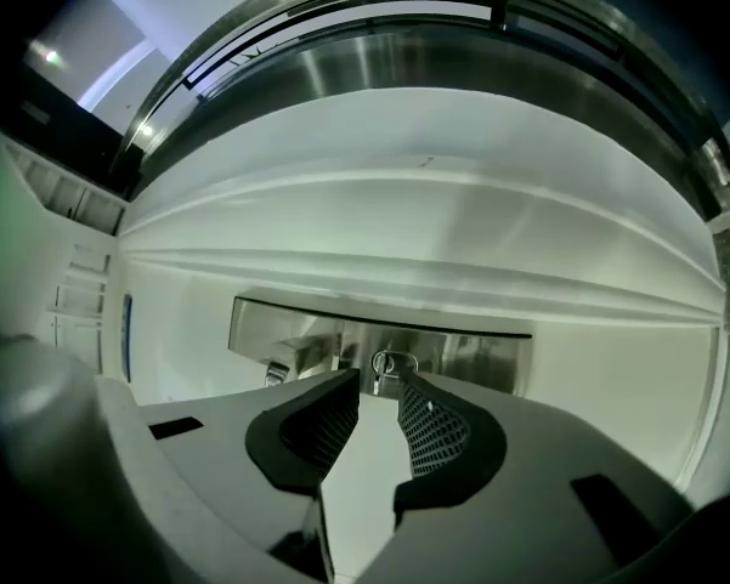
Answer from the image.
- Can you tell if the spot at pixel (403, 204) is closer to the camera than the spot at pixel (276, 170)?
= yep
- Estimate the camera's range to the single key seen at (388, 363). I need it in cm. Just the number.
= 15.3
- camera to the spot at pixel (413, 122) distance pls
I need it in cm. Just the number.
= 15.5
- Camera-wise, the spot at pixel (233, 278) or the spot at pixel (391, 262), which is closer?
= spot at pixel (391, 262)
